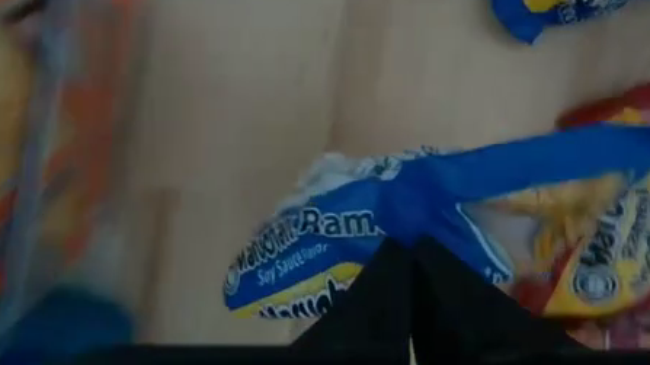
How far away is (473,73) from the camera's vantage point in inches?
9.50

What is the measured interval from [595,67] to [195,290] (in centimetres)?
24.5

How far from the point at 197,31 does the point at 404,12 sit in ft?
0.339

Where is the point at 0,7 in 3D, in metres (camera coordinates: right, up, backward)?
(-0.100, 0.054, -0.155)

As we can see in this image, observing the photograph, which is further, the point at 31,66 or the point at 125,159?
the point at 125,159

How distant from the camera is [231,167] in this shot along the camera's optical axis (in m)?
0.244

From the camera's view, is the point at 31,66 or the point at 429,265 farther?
the point at 31,66

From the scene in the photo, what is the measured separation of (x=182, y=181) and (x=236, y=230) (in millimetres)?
36

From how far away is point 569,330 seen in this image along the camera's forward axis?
0.232m

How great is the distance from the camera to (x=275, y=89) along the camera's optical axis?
9.42 inches

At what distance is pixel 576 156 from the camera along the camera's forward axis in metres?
0.127

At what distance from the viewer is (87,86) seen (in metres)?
0.199

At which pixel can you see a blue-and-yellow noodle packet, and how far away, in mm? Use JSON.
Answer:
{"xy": [338, 239], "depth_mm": 126}

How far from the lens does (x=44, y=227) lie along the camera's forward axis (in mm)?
183

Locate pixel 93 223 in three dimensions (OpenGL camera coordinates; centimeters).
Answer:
(-11.4, -2.0, -24.5)

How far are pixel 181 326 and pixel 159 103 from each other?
0.114m

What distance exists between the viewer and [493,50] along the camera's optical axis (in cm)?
24.0
